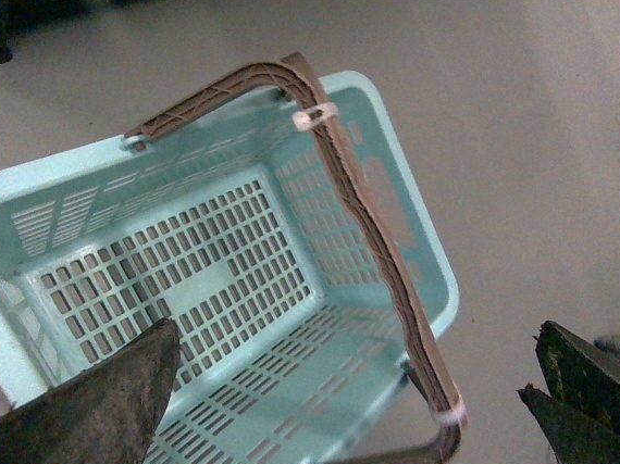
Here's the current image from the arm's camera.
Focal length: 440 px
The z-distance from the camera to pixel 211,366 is 48.1 cm.
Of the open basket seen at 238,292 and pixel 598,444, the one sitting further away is the open basket seen at 238,292.
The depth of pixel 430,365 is 25.7 cm.
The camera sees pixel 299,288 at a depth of 56.5 cm.
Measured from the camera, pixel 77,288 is 42.7 cm away.
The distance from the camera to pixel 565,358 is 8.7 cm.
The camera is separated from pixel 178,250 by 48.8 cm.
